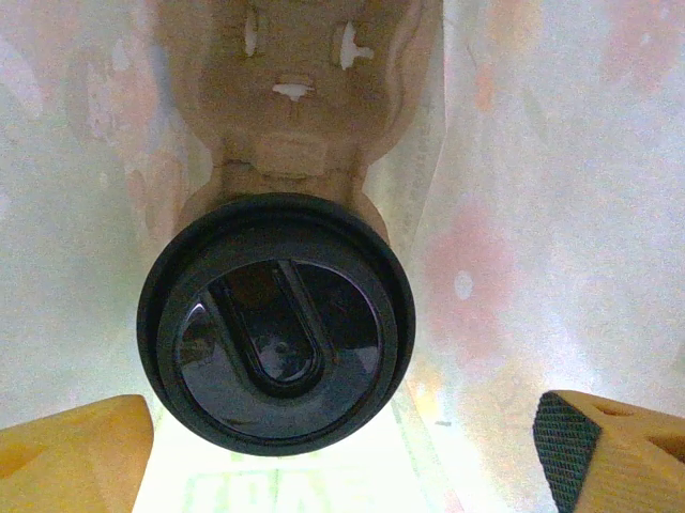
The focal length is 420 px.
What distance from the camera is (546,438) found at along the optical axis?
0.090 metres

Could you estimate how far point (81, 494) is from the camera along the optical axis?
2.75 inches

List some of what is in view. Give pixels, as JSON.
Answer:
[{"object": "brown cardboard carrier", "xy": [289, 96]}, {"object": "takeout coffee", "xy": [276, 337]}]

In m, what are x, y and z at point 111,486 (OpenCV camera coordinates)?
(-0.043, 0.043, 0.079)

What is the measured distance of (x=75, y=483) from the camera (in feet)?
0.224

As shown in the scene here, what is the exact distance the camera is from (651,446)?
66 mm

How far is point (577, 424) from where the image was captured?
0.078m

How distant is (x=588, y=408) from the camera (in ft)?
0.259

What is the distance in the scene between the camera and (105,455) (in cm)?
7.7

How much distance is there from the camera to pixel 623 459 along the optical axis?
6.6 centimetres

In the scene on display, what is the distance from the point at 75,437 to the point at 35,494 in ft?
0.036

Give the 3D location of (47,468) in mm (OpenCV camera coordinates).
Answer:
(-44, 32, 63)
